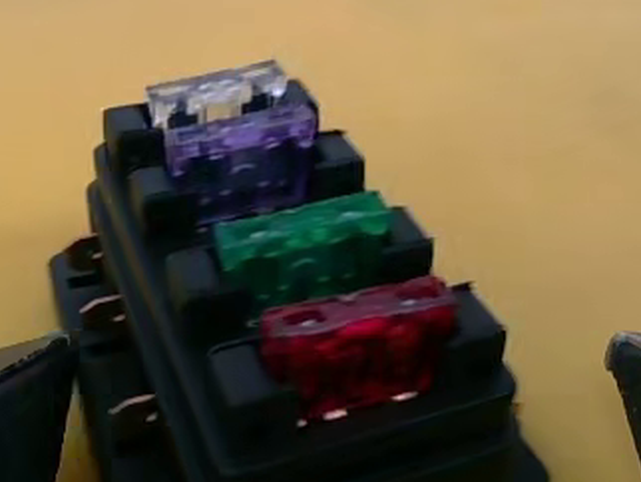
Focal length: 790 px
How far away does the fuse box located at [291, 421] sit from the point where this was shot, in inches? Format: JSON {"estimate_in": 3.3}
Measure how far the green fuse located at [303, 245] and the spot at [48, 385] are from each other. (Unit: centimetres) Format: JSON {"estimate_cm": 3.8}
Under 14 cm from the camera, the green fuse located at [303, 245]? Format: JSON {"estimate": true}
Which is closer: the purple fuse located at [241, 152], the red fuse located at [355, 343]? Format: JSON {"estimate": "red fuse"}
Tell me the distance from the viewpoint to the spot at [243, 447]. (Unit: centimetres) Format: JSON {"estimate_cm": 8.1}
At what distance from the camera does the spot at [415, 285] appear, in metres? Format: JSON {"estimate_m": 0.089}
